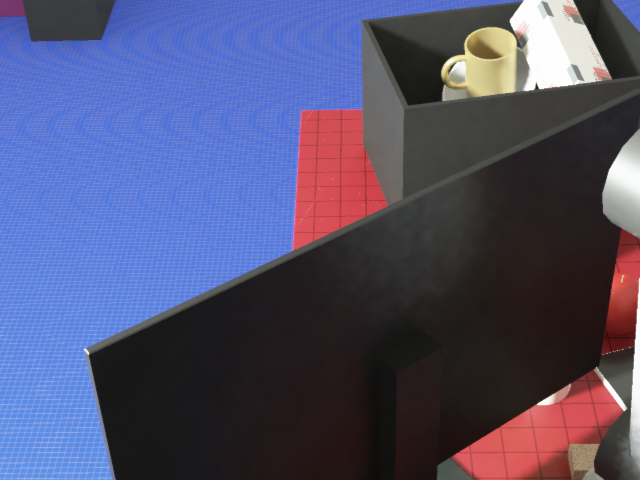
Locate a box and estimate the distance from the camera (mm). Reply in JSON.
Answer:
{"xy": [557, 44], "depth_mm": 1604}

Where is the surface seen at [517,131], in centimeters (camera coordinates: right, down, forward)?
(26.9, -14.8, 156.5)

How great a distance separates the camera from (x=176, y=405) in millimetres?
923

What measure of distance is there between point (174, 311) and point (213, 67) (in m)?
3.112

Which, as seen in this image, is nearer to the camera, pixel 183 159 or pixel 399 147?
pixel 399 147

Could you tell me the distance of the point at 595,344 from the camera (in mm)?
1296

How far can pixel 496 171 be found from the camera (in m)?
1.025

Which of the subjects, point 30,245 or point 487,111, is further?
point 30,245

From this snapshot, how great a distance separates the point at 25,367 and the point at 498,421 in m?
1.780

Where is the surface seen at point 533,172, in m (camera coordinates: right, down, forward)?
(0.197, -0.062, 1.060)

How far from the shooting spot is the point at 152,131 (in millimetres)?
3599

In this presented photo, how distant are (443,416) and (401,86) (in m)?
0.739

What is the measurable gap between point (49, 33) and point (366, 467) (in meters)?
3.248

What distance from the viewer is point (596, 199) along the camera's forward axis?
114.7 centimetres

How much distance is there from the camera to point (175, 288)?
299.4 centimetres

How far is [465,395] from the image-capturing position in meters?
1.182

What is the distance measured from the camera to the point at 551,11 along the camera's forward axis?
164.4 cm

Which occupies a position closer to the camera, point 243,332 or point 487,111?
point 243,332
